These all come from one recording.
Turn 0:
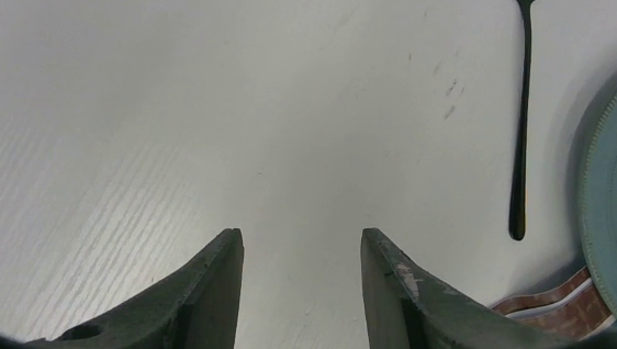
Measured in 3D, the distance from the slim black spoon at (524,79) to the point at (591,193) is 0.085 m.
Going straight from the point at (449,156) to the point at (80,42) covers 0.228 m.
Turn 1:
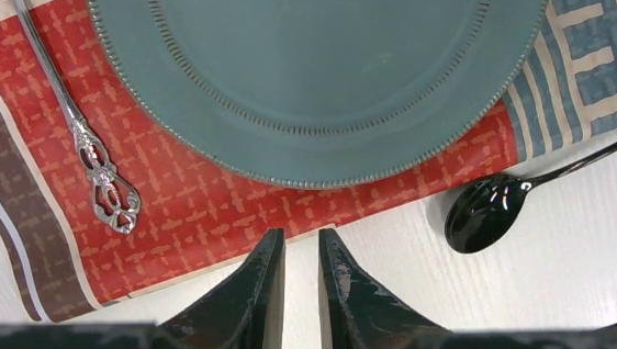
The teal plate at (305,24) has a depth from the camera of 0.238 m.
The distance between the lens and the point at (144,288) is 0.261 m.
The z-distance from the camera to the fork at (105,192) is 0.253 m.
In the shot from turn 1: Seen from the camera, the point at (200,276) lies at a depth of 0.268 m.
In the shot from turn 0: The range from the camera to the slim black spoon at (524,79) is 0.312 m.
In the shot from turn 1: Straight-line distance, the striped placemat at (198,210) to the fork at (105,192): 0.050 m.
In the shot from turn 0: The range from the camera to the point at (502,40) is 0.312 m.
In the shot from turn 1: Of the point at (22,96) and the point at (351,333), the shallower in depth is the point at (351,333).
